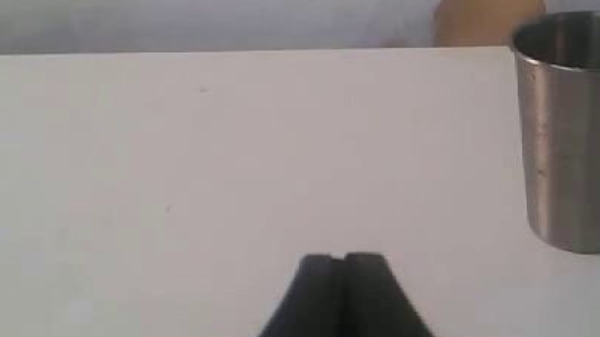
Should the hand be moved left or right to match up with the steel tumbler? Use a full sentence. For alignment with the steel tumbler, the direction of travel is right.
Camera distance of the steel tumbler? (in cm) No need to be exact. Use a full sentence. The camera sees the steel tumbler at a depth of 39 cm.
